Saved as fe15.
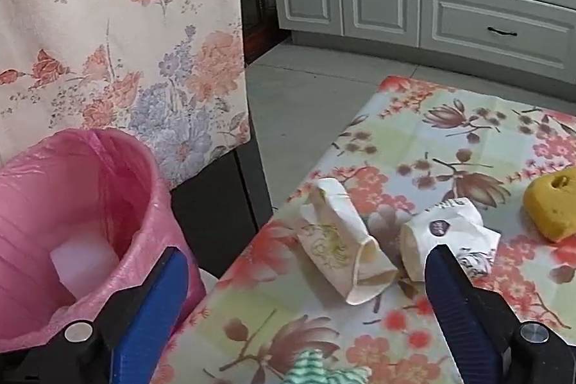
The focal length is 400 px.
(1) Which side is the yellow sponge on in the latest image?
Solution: Right.
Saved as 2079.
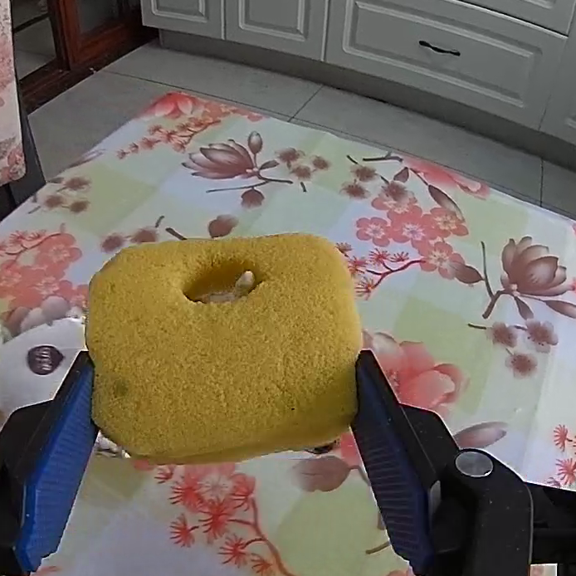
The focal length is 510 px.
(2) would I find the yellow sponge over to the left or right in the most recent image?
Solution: Left.
